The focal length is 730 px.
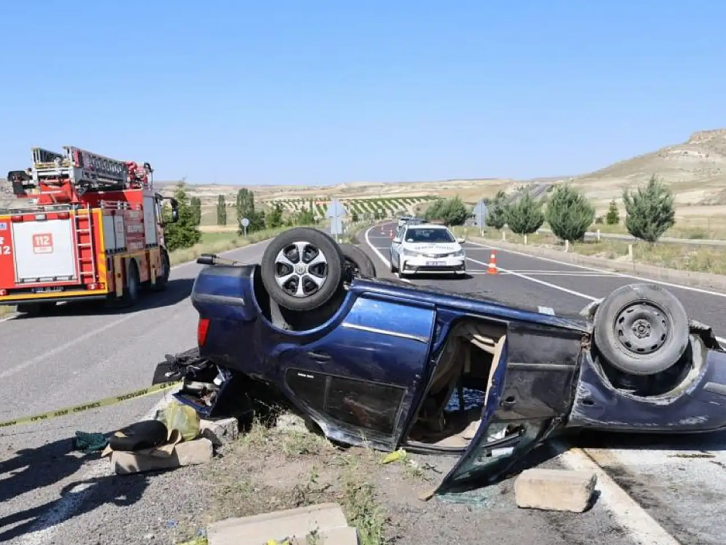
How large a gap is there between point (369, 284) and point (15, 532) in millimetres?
2616

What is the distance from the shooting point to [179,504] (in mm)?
4385

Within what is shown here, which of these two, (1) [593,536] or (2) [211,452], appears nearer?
(1) [593,536]

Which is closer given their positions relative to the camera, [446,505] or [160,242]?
[446,505]

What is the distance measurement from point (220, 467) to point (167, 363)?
1.83 metres

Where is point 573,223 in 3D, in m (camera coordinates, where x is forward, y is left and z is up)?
(36.88, -10.44, 2.44)

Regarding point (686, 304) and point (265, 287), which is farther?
point (686, 304)

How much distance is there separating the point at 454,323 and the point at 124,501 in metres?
2.39

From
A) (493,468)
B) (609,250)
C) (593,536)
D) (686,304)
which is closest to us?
(593,536)

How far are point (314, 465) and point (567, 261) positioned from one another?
83.4ft

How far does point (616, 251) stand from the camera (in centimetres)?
3037

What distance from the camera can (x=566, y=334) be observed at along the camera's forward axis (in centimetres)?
490

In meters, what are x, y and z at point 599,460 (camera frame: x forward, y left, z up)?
(5.22, -1.66, -1.32)

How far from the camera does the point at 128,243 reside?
16.5 metres

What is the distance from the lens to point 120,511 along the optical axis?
14.2 ft

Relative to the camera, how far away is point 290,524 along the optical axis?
3.61m

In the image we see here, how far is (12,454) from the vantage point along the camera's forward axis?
5528 millimetres

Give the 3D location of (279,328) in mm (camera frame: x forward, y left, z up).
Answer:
(5050, 584, -389)

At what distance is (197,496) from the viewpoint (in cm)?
451

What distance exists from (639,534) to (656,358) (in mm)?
1433

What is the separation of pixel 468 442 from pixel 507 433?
0.64 m

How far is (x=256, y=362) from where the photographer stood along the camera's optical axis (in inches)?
203

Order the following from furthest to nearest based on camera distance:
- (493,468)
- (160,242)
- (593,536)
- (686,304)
(160,242) > (686,304) > (493,468) > (593,536)
